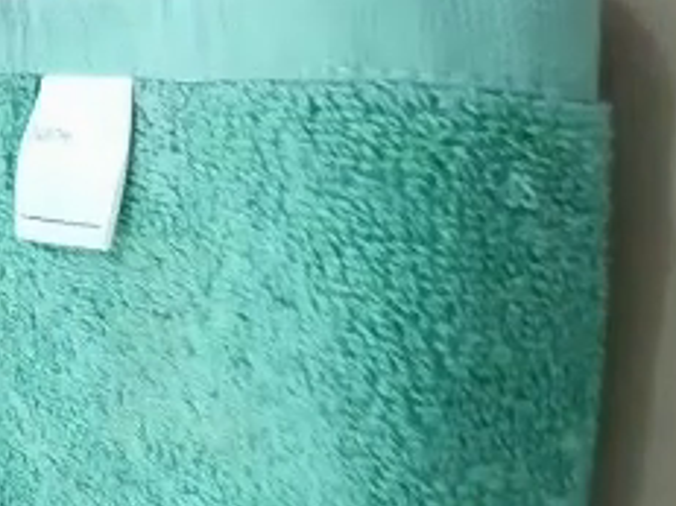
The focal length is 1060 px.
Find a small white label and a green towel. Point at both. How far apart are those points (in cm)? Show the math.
Small white label: at (74, 144), depth ≈ 18.5 cm
Green towel: at (258, 451), depth ≈ 14.8 cm
Difference in the image plane ≈ 6.3 cm
Depth difference = 18.5 - 14.8 = 3.7 cm
Total distance = √(difference in the image plane² + depth difference²) = √(6.3² + 3.7²) = 7.3 cm
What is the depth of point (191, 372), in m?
0.16
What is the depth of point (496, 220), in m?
0.13
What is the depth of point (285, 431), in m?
0.14
